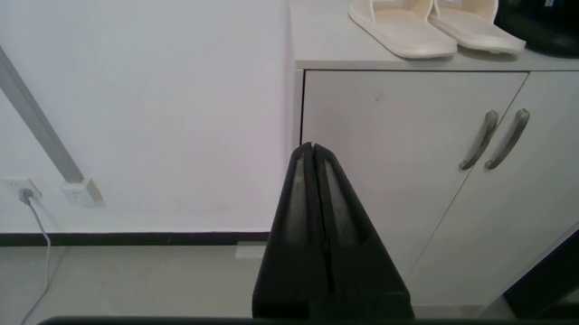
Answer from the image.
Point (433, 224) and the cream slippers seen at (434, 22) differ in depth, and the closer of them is the cream slippers seen at (434, 22).
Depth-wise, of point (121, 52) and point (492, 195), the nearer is point (492, 195).
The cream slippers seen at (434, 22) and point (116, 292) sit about 82.2 cm from each other.
